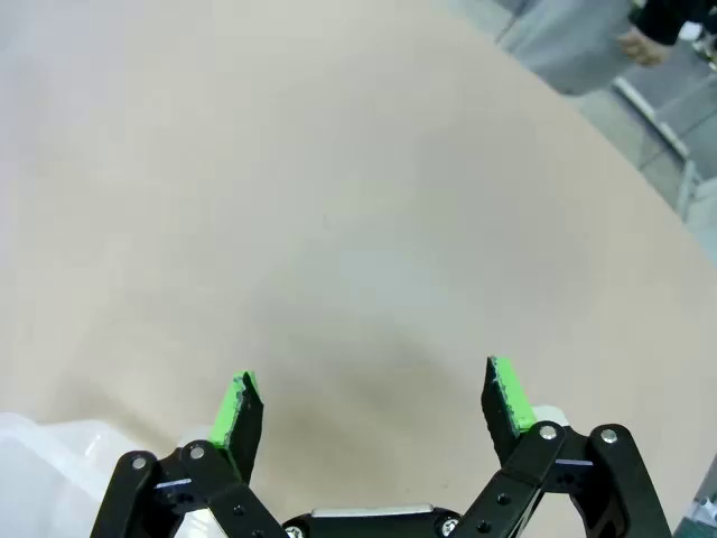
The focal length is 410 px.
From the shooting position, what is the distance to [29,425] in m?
0.208

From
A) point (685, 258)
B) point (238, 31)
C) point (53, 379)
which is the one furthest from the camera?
point (685, 258)

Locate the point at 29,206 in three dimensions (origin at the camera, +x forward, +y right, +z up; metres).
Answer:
(0.223, -0.239, 0.051)

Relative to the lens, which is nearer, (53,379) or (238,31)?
(53,379)

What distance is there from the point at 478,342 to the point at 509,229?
0.266ft

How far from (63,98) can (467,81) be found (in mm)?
315

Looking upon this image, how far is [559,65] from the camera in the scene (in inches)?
27.88

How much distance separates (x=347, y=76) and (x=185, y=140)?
0.396 ft

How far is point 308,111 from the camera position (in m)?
0.258

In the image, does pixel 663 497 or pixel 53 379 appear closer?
pixel 53 379

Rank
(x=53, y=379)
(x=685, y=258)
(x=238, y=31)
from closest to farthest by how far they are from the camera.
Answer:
(x=53, y=379) < (x=238, y=31) < (x=685, y=258)

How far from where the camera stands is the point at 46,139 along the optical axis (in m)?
0.229

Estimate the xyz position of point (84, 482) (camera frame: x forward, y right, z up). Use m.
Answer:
(0.210, -0.190, -0.142)

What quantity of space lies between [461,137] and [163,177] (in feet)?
0.675

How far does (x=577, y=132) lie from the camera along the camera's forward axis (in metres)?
0.289

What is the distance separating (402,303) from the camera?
253mm

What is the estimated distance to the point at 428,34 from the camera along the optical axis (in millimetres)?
278

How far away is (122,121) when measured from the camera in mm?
239

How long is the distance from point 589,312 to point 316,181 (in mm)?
220

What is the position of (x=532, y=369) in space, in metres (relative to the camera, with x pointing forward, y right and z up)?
(0.261, 0.121, -0.064)

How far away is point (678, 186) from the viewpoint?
1.326 m

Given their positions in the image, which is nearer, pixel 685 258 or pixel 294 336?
pixel 294 336

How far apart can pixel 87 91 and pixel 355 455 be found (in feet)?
1.063
